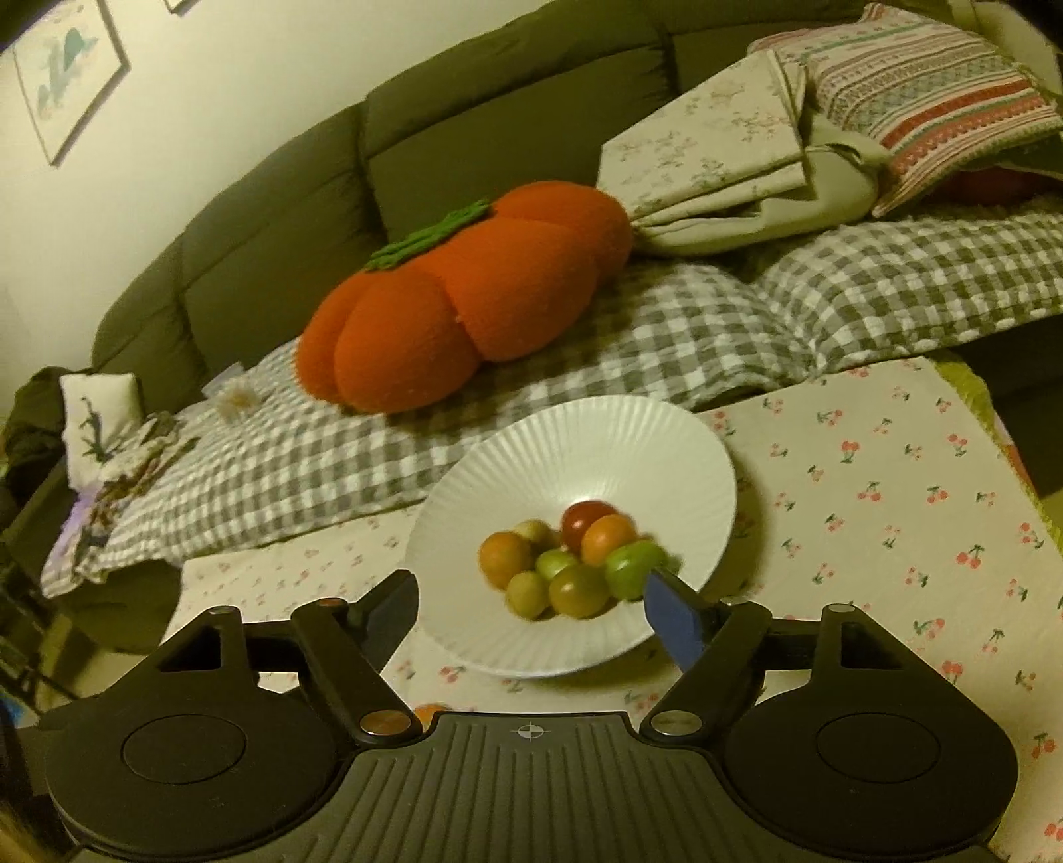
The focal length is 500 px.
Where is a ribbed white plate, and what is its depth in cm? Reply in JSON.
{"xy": [648, 457], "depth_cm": 32.7}
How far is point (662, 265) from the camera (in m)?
0.499
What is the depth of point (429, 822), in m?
0.040
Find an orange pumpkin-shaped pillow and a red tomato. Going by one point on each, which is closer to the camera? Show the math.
Orange pumpkin-shaped pillow: at (396, 340), depth ~ 37.8 cm
Red tomato: at (581, 514), depth ~ 30.0 cm
Comparison: 30.0 < 37.8
Closer to the camera: red tomato
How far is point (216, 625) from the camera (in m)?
0.075
